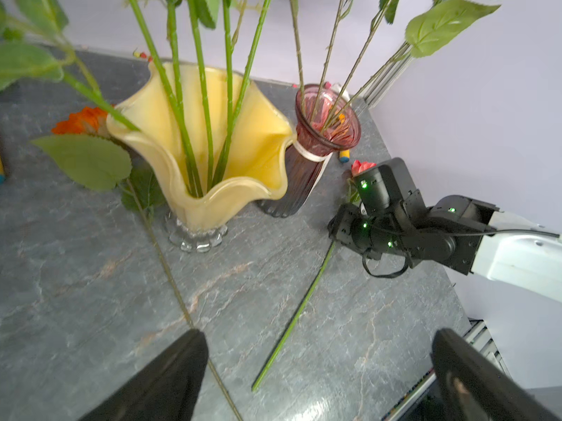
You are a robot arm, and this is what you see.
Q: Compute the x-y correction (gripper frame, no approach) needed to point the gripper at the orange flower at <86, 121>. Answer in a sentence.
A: It's 29.5 centimetres to the left and 4.2 centimetres up.
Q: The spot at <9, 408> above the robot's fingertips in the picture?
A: No.
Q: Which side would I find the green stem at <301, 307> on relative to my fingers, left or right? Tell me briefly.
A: Hmm, left.
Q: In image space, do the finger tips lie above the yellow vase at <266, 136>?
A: No.
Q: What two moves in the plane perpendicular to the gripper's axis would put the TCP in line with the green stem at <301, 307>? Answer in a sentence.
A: To center the green stem at <301, 307> on the tool axis, the gripper moves 2.2 centimetres to the left and 23.8 centimetres down.
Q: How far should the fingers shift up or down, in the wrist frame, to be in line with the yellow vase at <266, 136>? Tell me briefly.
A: Around 3.7 centimetres up, I think.
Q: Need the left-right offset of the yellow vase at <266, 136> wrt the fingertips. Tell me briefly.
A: Should be 5.1 centimetres to the left.
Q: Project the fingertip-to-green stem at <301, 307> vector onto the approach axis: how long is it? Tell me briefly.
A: 22.6 centimetres from the fingertips.
